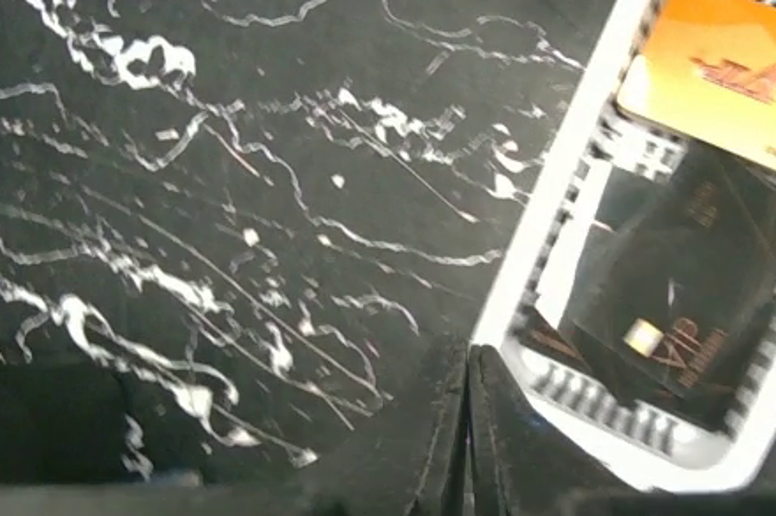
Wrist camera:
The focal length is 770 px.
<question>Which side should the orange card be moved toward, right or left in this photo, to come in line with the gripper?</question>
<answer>left</answer>
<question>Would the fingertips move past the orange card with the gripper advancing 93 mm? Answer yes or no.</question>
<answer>no</answer>
